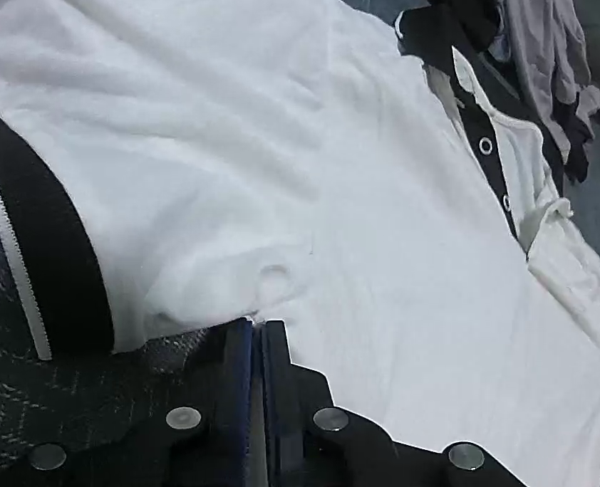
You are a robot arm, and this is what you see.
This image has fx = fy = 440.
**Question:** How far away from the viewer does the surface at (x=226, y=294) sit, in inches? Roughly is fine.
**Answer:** It's 4 inches away.

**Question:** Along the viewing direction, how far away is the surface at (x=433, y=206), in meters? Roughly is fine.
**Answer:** Approximately 0.20 meters.

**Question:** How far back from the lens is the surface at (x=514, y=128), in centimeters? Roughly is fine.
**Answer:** About 38 centimeters from the camera.

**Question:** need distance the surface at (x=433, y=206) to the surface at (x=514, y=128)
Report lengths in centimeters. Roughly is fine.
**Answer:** Roughly 25 centimeters.

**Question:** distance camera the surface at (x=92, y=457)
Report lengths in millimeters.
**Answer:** That's 61 millimeters.

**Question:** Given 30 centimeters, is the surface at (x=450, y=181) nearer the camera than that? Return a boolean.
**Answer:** True

